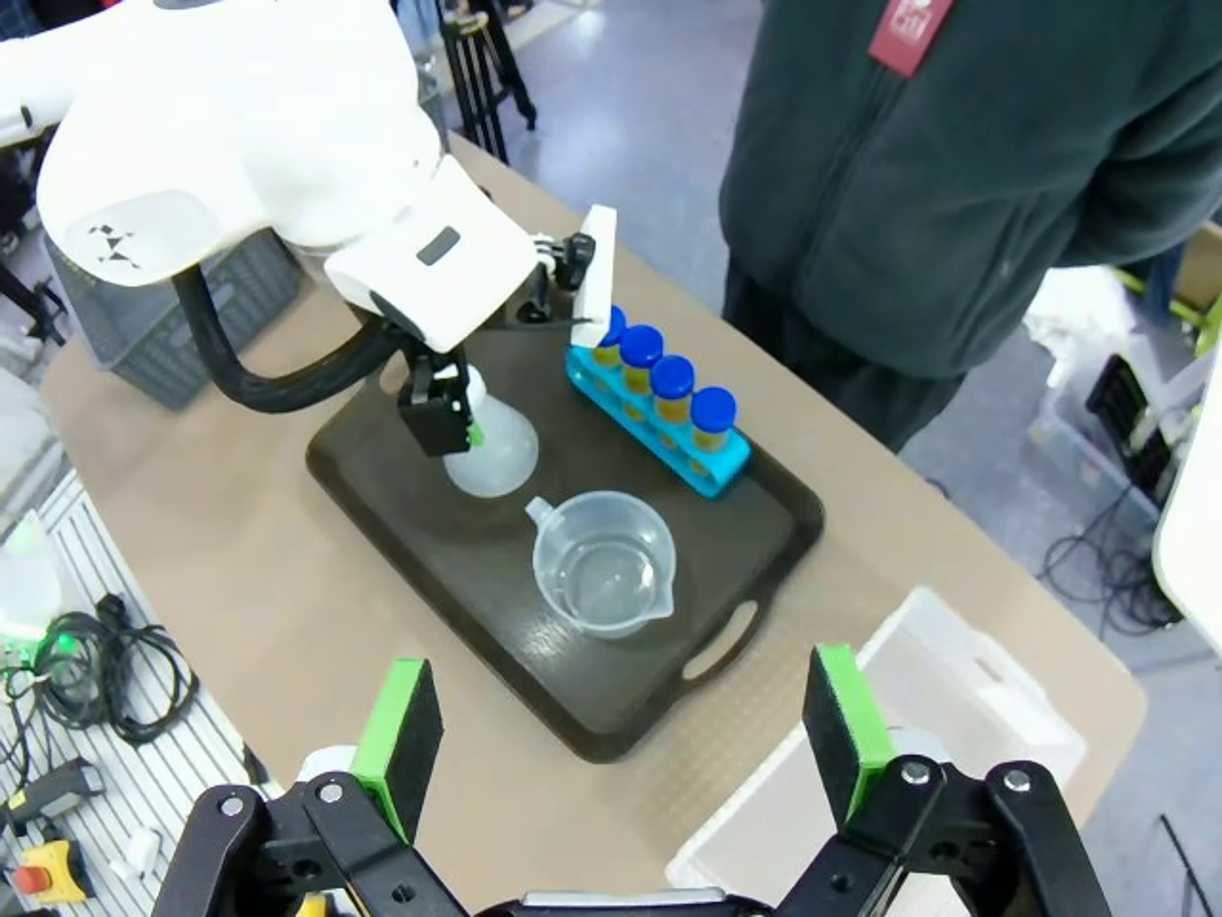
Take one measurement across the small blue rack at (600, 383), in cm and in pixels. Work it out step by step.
True size ≈ 17.8 cm
Opposite edges: (565, 360), (737, 475)
Apparent size = sqrt((737 - 565)^2 + (475 - 360)^2) = 207 px
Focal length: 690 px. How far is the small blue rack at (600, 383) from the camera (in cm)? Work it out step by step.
Depth = focal length * true size / apparent size = 690 * 17.8 / 207 = 59.3 cm
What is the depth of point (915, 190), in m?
0.479
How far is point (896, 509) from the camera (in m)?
0.588
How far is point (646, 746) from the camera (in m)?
0.530
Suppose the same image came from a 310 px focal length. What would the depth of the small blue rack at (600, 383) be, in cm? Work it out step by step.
Depth = focal length * true size / apparent size = 310 * 17.8 / 207 = 26.7 cm
